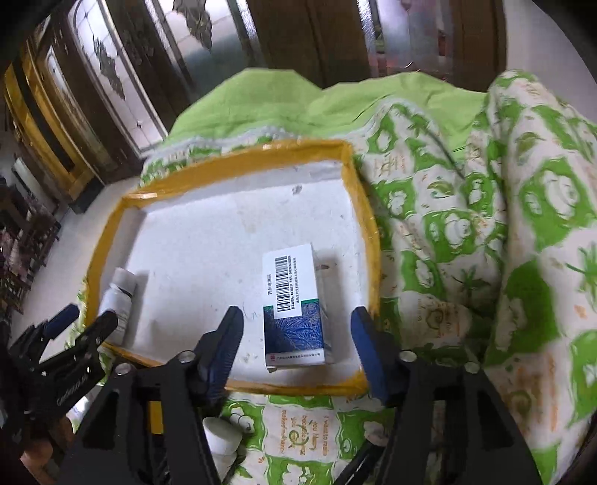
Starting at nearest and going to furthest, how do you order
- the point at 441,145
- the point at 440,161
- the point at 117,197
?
the point at 440,161 → the point at 441,145 → the point at 117,197

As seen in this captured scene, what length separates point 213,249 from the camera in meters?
0.212

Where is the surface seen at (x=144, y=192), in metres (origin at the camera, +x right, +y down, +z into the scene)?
(-0.197, -0.075, 0.239)

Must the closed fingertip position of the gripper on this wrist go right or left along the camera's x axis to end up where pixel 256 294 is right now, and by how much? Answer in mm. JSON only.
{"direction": "left", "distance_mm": 35}

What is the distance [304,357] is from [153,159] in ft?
1.124

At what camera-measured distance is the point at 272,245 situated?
0.650ft

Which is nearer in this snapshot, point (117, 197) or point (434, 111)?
point (434, 111)

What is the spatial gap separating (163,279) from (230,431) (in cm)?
16.2

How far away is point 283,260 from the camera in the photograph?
0.489 ft

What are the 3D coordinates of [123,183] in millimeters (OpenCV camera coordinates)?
(-1635, -632, 1623)

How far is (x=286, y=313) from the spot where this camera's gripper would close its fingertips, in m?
0.008

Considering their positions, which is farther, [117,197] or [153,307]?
[117,197]

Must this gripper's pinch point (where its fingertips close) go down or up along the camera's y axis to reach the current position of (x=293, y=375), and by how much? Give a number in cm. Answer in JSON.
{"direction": "down", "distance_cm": 5.0}

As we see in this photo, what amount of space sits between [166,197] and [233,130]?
120 millimetres

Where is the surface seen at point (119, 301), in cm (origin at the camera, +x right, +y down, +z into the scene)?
(-18.3, 5.1, 17.8)

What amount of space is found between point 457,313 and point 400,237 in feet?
0.252

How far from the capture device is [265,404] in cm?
13.4

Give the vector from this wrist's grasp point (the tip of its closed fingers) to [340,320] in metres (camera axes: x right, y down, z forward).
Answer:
(0.029, 0.012, 0.025)

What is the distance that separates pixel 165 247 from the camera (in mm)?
231

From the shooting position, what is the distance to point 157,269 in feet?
0.717

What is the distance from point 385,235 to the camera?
179mm

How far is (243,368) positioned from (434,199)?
0.624ft

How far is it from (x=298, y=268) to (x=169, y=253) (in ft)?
0.535

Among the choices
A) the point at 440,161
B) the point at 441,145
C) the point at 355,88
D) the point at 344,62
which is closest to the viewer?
the point at 440,161

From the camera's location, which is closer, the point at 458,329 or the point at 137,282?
the point at 458,329

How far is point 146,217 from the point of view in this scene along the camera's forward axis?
0.268 m

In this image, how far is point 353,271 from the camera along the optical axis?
0.170 meters
